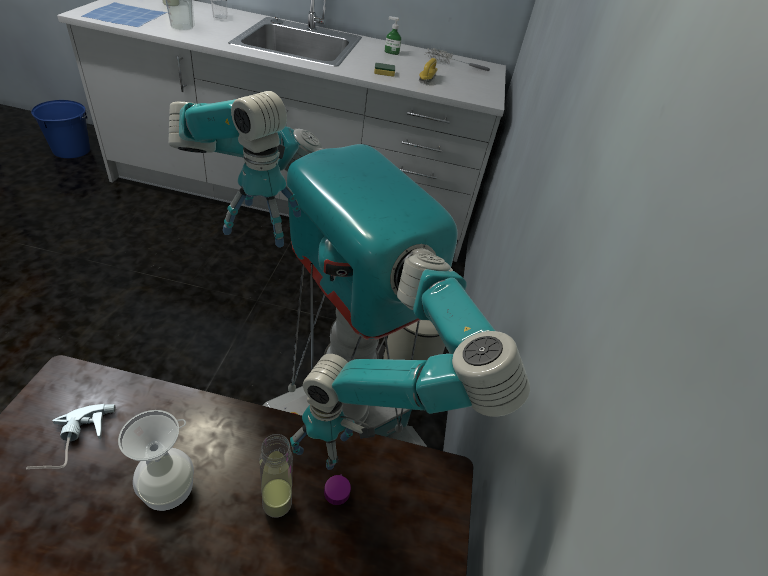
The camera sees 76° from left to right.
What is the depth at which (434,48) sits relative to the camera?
2.505m

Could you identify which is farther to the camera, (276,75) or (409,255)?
(276,75)

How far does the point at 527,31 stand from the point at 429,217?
1.885m

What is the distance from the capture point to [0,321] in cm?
210.4

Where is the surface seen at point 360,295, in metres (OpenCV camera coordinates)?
(-0.051, 0.016, 1.069)

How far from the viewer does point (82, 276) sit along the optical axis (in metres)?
2.355

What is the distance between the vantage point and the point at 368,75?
89.09 inches

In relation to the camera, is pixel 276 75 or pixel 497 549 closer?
pixel 497 549

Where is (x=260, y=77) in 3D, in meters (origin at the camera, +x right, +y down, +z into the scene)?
(-0.583, -0.994, 2.337)

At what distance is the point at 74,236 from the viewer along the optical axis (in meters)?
2.549

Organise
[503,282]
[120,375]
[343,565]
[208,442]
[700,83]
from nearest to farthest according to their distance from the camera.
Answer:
[700,83] < [343,565] < [208,442] < [120,375] < [503,282]

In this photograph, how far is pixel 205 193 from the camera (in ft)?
9.621

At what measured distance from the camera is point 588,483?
2.010 feet

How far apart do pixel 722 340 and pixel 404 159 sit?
2.165 metres

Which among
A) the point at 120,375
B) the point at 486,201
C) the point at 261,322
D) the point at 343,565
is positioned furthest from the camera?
the point at 486,201

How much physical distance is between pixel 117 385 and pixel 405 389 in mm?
745

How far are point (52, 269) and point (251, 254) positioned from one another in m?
0.922

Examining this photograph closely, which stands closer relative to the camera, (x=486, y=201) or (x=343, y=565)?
(x=343, y=565)

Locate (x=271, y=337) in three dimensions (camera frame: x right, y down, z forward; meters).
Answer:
(-0.509, 0.224, 2.239)

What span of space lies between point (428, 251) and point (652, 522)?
0.645 m

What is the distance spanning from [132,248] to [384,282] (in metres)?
2.013

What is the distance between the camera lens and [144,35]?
227.2 centimetres

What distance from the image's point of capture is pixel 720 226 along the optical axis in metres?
0.464
